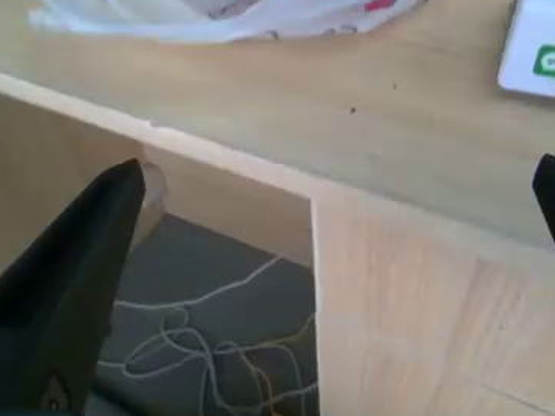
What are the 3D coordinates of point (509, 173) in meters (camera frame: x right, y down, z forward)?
(0.132, -0.019, 0.280)

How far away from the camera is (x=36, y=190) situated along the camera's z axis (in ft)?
3.658

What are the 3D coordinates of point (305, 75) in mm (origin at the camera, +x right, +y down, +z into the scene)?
(20, -92, 348)

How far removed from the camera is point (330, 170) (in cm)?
29.3

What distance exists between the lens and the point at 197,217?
150.1cm

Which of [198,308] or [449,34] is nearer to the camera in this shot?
[449,34]

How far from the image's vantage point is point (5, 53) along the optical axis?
40.2cm

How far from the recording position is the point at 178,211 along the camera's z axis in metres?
1.528

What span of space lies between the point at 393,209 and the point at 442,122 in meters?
0.073

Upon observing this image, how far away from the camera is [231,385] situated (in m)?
1.245

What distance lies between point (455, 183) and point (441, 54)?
117 mm

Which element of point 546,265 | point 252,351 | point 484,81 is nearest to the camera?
point 546,265

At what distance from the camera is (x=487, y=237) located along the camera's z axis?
0.261 m

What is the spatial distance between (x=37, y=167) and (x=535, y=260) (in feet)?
3.500

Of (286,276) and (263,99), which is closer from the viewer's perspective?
(263,99)

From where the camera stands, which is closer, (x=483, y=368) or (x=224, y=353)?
(x=483, y=368)

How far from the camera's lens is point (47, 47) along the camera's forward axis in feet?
1.300

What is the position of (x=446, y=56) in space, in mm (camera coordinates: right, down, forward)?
(119, -107, 347)

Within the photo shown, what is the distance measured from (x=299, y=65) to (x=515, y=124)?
0.491ft

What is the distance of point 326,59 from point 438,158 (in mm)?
116

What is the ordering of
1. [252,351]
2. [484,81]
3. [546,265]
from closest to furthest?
[546,265] < [484,81] < [252,351]

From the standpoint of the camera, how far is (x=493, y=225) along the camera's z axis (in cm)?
26.2

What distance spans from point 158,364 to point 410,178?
1.158 meters
